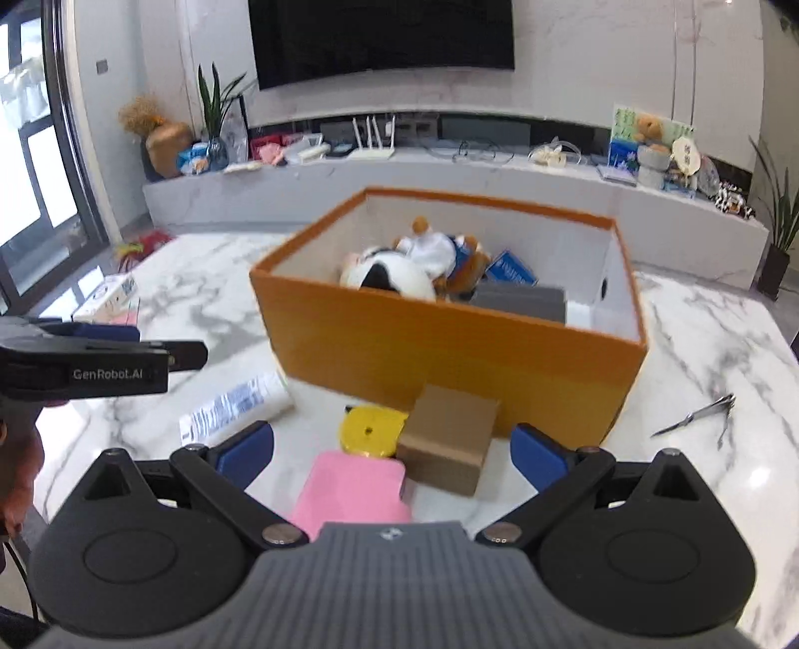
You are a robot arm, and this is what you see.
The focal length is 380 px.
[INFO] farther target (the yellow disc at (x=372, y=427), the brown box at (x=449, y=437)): the yellow disc
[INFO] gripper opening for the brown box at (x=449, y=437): 6 cm
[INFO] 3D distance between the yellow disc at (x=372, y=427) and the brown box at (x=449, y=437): 7 cm
